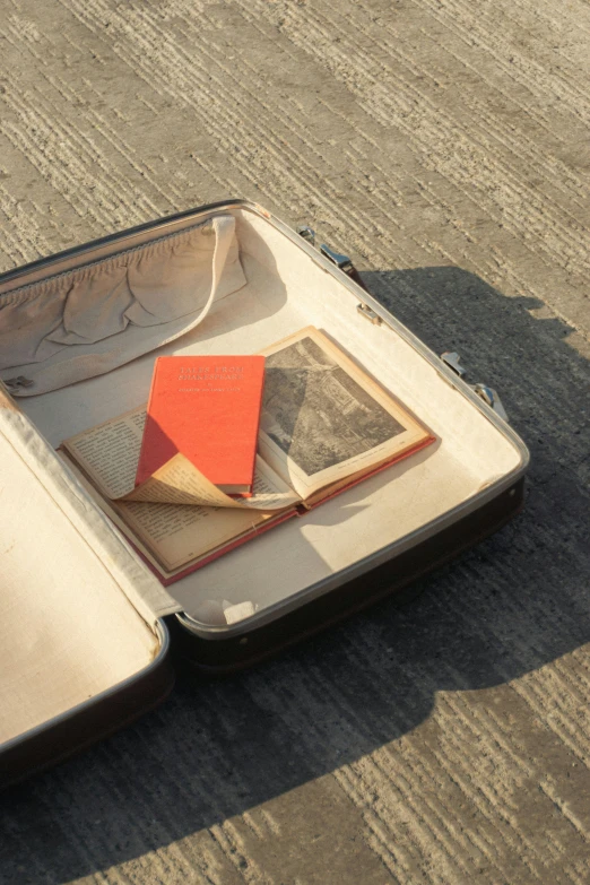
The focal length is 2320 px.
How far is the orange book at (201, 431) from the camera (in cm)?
257.3
